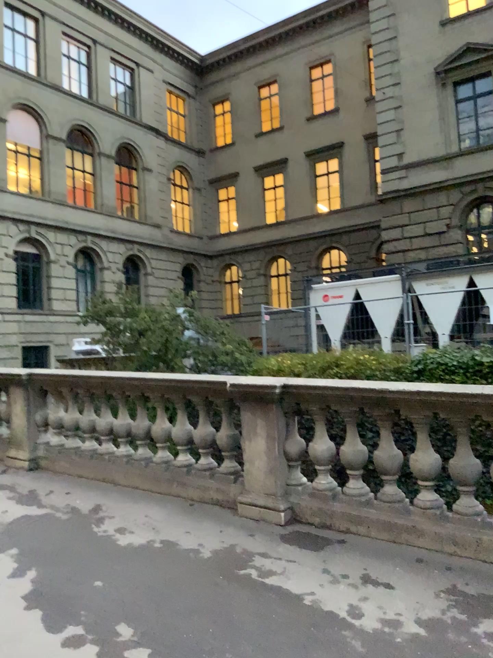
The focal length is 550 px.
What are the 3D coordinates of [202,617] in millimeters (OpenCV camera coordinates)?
(-221, 1532, 2844)

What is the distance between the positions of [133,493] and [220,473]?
0.85m

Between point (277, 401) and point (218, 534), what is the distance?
1.05m

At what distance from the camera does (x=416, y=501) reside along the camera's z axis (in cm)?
364

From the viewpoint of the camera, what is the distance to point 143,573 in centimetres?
334

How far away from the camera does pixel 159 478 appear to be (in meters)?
4.95

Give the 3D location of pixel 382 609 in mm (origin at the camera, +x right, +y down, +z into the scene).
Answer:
(714, 1494, 2848)

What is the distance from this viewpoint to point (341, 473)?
4.00 m

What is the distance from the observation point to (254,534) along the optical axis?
12.7ft

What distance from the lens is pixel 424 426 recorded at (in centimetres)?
361

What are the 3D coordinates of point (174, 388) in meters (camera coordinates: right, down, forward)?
(-0.62, 0.58, 4.82)

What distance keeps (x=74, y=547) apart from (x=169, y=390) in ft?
5.03

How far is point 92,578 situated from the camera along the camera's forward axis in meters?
3.30

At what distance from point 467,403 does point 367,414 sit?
0.68 m

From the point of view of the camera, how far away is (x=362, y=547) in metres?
3.61

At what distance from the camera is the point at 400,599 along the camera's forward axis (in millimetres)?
2939

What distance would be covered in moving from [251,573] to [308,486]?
95 centimetres
